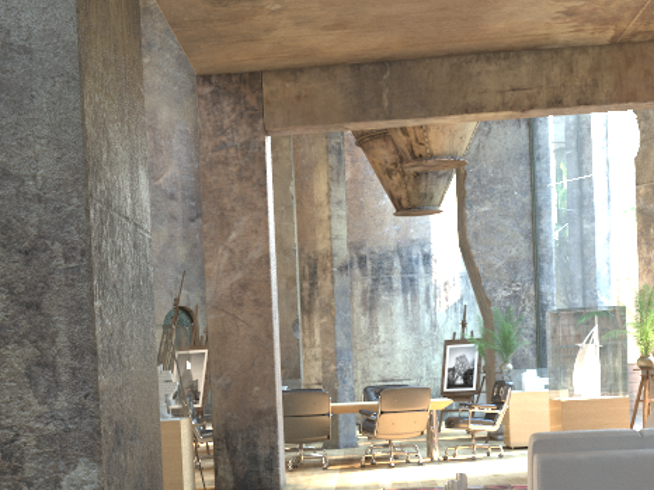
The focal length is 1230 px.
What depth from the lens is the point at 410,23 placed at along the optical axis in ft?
34.2

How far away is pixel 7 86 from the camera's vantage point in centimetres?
380

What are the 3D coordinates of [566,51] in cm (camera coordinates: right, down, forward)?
(210, -167, 1156)

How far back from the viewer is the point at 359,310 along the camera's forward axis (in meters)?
24.8

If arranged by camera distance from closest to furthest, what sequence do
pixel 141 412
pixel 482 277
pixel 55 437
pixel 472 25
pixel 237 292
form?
pixel 55 437 → pixel 141 412 → pixel 472 25 → pixel 237 292 → pixel 482 277

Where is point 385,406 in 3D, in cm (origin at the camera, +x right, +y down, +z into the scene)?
(63, 174, 1333)

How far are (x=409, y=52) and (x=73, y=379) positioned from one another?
8.07 m

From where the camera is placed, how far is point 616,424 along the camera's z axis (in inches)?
441

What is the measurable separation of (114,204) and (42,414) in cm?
81

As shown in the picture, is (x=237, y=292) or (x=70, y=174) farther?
(x=237, y=292)

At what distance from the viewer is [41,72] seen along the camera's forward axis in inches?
150

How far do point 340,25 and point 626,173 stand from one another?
30.8 m

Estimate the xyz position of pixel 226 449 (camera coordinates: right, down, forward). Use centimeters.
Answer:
(-92, 189, 1129)

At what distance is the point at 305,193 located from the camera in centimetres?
2535

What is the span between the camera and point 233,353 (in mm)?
11377

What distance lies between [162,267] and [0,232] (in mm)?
21826

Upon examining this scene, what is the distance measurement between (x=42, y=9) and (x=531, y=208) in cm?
1457

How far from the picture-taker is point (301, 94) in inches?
457

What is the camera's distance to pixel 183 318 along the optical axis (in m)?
25.8

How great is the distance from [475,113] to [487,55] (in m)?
0.52

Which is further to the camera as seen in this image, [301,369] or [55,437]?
[301,369]

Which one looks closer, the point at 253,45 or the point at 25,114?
the point at 25,114

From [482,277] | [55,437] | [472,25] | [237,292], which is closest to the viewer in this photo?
[55,437]
